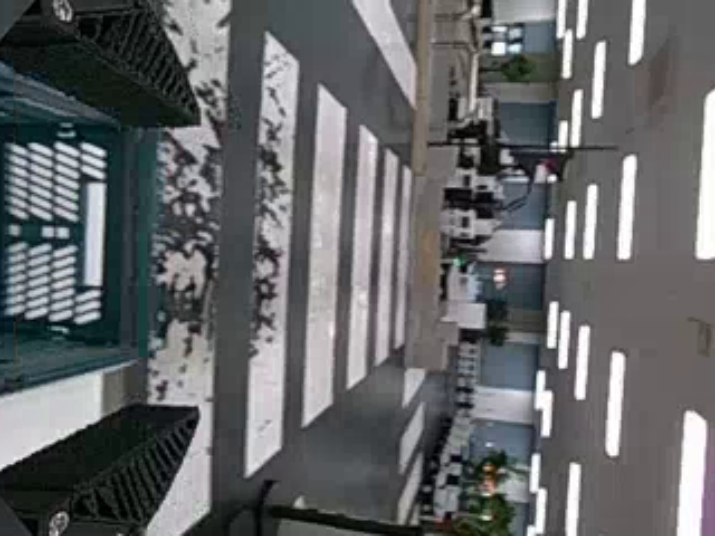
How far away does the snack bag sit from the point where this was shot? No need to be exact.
Not in this picture
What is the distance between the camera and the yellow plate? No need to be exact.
Not in this picture
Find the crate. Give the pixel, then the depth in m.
column 135, row 246, 0.4 m
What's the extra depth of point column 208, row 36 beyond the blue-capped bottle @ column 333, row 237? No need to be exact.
Not visible
